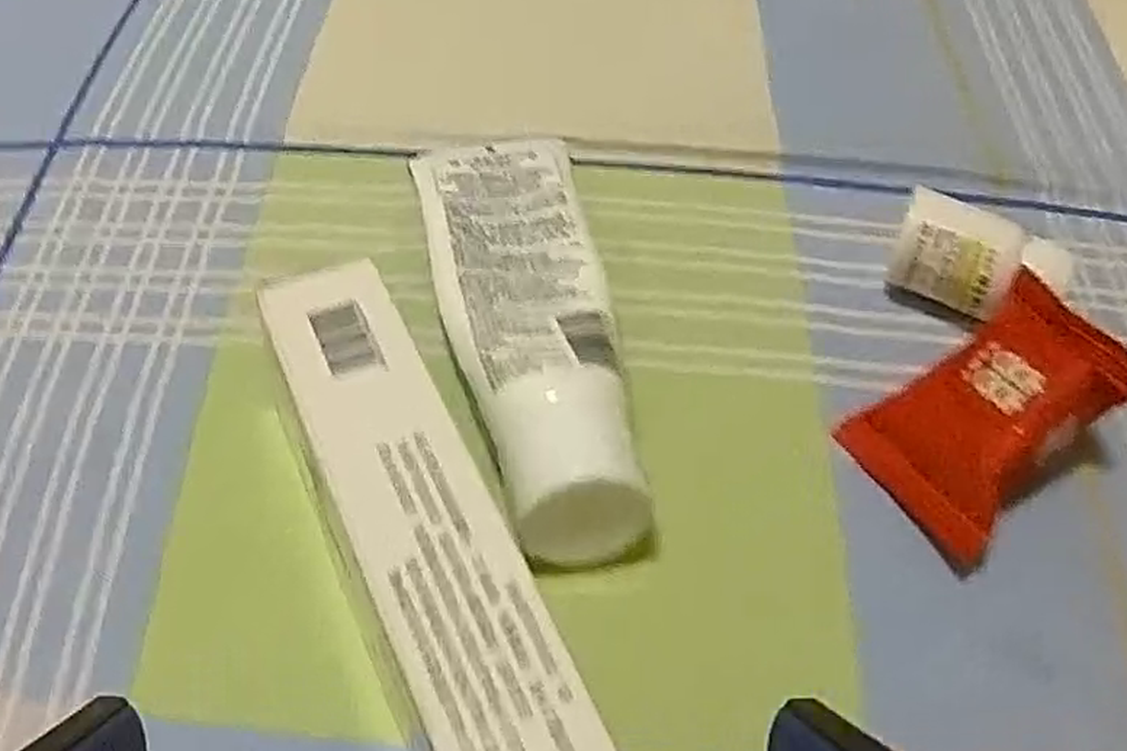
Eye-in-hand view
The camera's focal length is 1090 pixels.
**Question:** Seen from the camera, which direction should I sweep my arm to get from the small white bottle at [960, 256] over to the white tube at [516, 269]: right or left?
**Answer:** Left.

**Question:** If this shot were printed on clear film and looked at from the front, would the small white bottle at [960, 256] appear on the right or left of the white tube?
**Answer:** Right.

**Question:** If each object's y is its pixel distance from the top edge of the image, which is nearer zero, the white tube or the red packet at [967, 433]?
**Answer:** The white tube.

